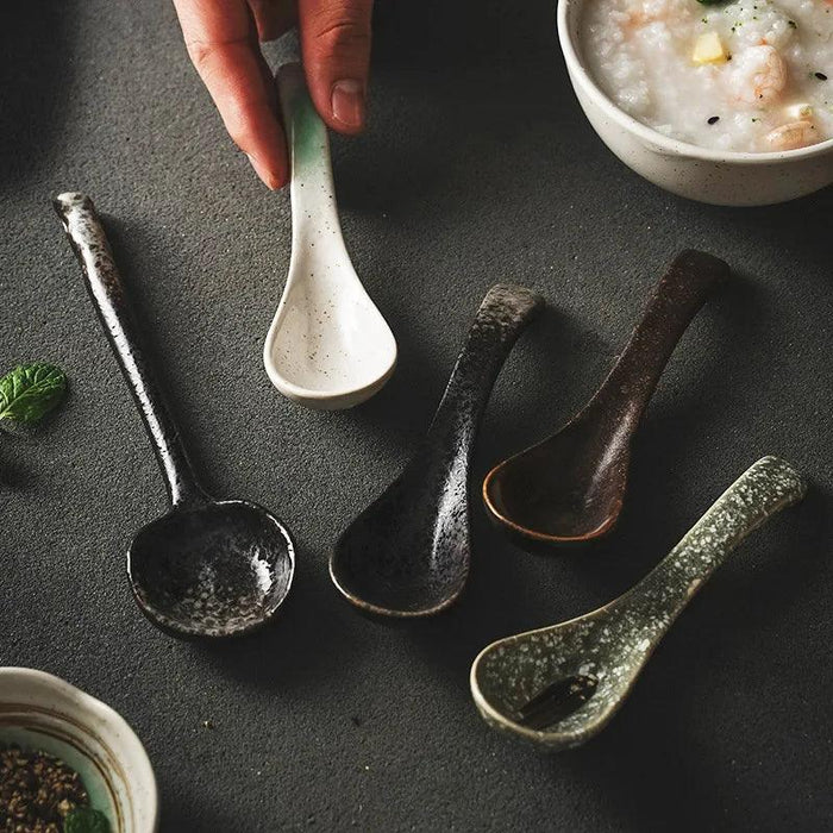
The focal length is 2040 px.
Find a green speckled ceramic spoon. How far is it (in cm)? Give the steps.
Location: (621, 631)
Endpoints: (498, 728), (795, 471)
Size in the image = sqrt((795 - 498)**2 + (728 - 471)**2) = 393 px
Actual size ~ 13.1 cm
Depth = focal length * actual size / size in the image = 2040 * 13.1 / 393 = 68.0 cm
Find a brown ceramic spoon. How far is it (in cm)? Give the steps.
Location: (602, 428)
Endpoints: (521, 543), (712, 257)
Size in the image = sqrt((712 - 521)**2 + (543 - 257)**2) = 344 px
Actual size ~ 12.2 cm
Depth = focal length * actual size / size in the image = 2040 * 12.2 / 344 = 72.3 cm
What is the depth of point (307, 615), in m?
0.713
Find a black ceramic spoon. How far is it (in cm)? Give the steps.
Location: (196, 530)
Endpoints: (68, 194), (239, 633)
Size in the image = sqrt((239 - 68)**2 + (633 - 194)**2) = 471 px
Actual size ~ 16.6 cm
Depth = focal length * actual size / size in the image = 2040 * 16.6 / 471 = 71.9 cm
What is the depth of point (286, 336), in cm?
74.7
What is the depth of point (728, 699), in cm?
69.3
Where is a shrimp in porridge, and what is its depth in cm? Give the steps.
Location: (757, 75)
Endpoints: (743, 102), (772, 47)
Size in the image = sqrt((772 - 743)**2 + (102 - 47)**2) = 62 px
Actual size ~ 2.3 cm
Depth = focal length * actual size / size in the image = 2040 * 2.3 / 62 = 75.7 cm
